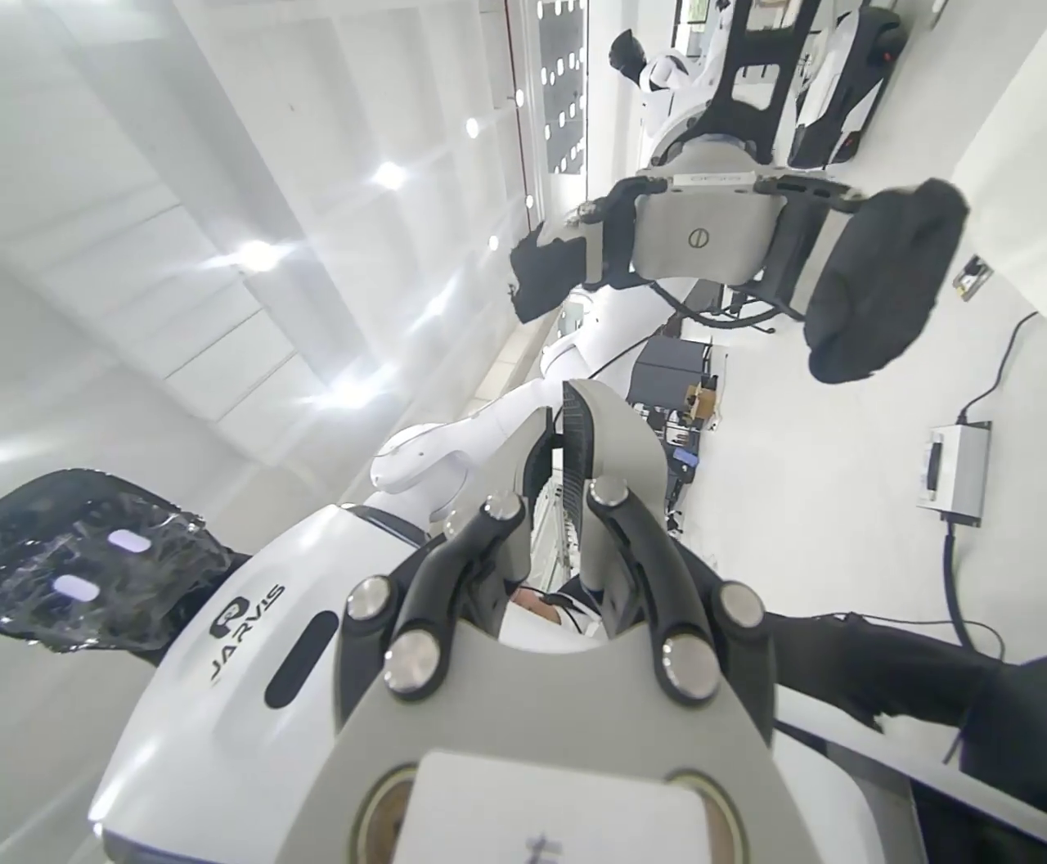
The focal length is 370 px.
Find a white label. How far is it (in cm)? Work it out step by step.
Pixel: (474, 808)
Endpoints: (408, 807), (703, 807)
Apparent span = 703 - 408 = 295 px
Physical span: about 3.6 cm
Depth = focal length * physical span / apparent span = 370 * 3.6 / 295 = 4.5 cm
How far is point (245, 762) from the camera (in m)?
0.27
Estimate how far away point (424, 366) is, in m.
5.40
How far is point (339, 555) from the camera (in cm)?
37.4
